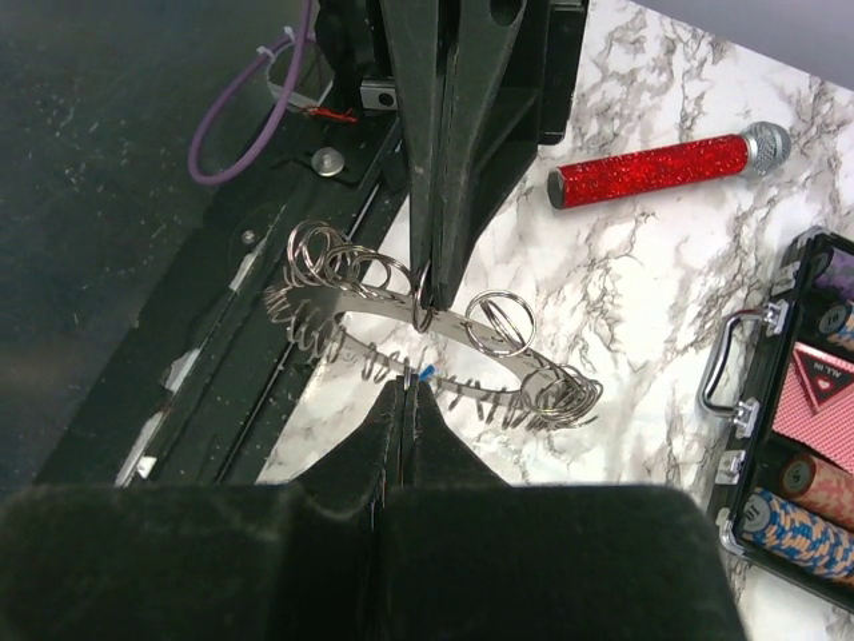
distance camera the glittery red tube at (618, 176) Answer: 0.470 metres, roughly.
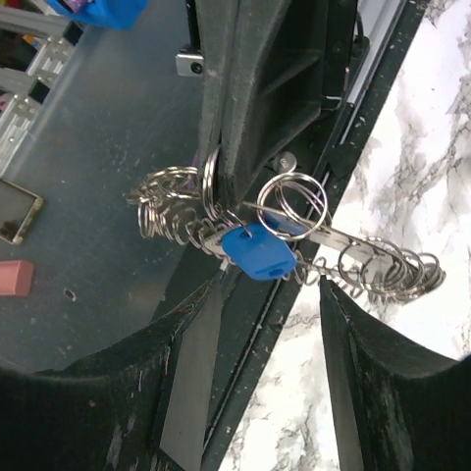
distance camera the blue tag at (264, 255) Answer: 0.126 metres, roughly.
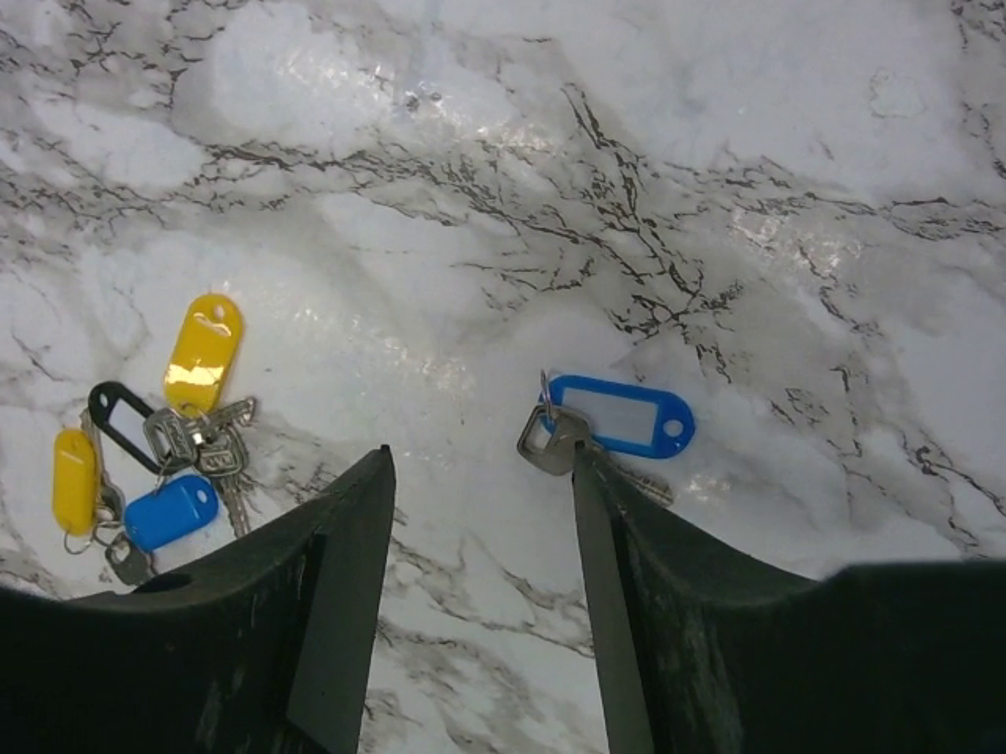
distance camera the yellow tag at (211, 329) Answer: 0.225 metres, roughly.
